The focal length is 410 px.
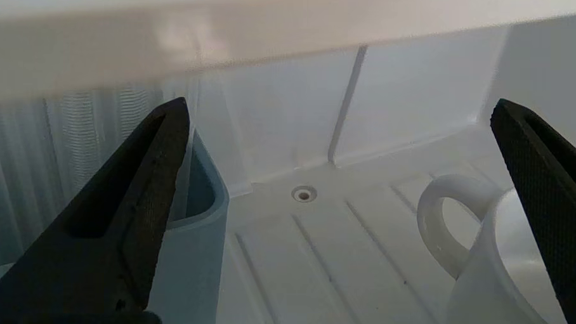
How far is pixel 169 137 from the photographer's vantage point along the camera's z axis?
0.339 feet

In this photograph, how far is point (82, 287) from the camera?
0.07 m

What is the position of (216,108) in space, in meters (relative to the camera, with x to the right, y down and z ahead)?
(-0.033, -0.025, 0.189)

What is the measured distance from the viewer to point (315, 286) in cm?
17.8

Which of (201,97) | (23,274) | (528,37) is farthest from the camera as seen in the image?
(528,37)

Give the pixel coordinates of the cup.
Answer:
[491,276]

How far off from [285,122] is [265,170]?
0.03m

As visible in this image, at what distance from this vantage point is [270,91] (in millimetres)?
199

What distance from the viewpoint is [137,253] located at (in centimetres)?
8.1

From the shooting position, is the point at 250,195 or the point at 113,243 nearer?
the point at 113,243

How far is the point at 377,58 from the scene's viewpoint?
21.6 centimetres

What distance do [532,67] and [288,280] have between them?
7.31 inches

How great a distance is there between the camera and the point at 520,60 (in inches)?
9.27

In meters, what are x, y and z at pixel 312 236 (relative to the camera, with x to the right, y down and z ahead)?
(0.012, 0.035, 0.196)

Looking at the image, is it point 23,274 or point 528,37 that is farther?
point 528,37

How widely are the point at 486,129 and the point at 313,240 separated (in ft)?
0.50

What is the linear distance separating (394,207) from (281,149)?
67 mm

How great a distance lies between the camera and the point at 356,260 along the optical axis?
0.19 meters
